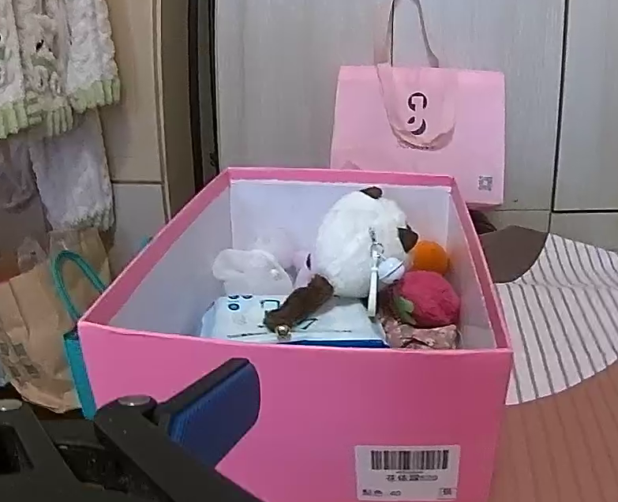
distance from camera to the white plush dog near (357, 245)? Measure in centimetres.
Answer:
41.2 centimetres
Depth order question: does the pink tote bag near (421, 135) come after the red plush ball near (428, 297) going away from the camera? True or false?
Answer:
true
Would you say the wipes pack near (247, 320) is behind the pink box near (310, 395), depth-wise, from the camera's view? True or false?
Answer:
true
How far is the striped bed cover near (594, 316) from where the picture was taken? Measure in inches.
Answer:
18.6 inches
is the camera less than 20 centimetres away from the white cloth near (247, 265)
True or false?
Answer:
false
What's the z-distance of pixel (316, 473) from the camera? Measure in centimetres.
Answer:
27.7 centimetres
